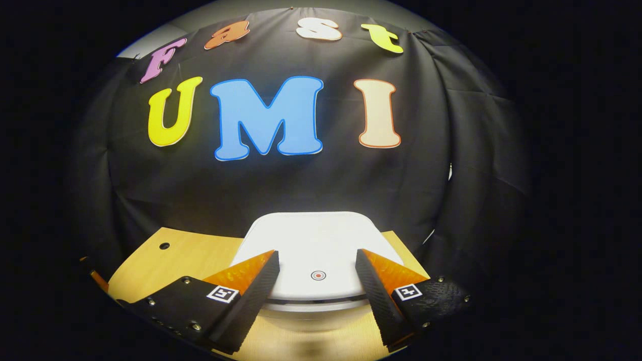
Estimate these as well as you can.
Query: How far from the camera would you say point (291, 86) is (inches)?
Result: about 15.8 inches
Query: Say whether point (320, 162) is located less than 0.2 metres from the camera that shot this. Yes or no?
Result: no
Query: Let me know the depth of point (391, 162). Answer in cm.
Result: about 52.8 centimetres
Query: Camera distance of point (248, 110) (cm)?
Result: about 40.2 centimetres
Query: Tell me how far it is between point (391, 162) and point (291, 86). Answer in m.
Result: about 0.435 metres
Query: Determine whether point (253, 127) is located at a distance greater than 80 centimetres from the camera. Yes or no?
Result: no
